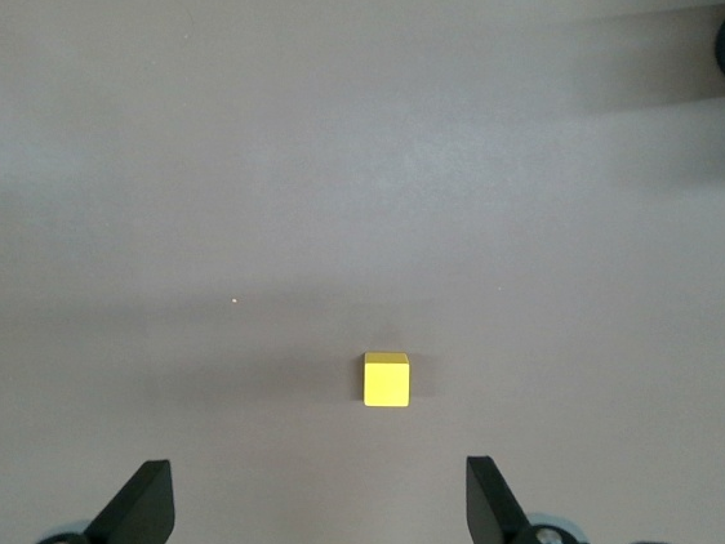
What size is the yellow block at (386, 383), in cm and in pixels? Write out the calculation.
Actual size ≈ 6.0 cm
Endpoints: (386, 352), (386, 406)
Size in pixels = 406 - 352 = 54 px
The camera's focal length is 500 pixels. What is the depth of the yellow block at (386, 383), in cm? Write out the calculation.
Distance = focal length * actual size / size in pixels = 500 * 6.0 / 54 = 55.6 cm
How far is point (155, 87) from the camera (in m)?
0.555
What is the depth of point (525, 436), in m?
0.599
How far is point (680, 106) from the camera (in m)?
0.547
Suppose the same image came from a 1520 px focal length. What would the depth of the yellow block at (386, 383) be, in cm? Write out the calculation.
Distance = focal length * actual size / size in pixels = 1520 * 6.0 / 54 = 168.9 cm
